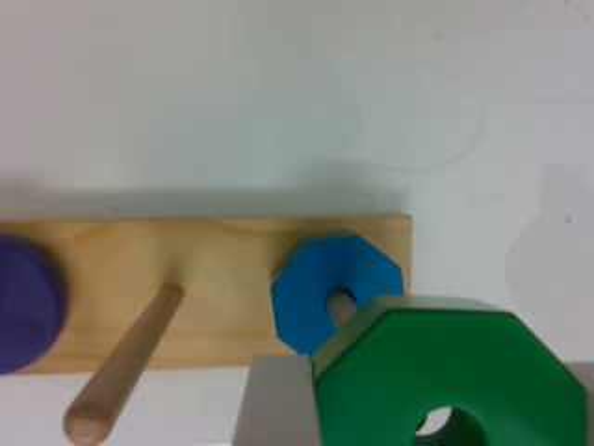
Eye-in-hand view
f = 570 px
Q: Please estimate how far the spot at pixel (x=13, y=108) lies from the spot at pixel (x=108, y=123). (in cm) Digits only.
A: 5.2
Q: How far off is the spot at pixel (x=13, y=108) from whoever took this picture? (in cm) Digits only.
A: 32.0
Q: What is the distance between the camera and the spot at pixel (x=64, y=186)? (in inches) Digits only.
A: 12.8
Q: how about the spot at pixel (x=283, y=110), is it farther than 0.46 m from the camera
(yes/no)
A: No
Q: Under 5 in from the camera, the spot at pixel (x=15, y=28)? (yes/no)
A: No
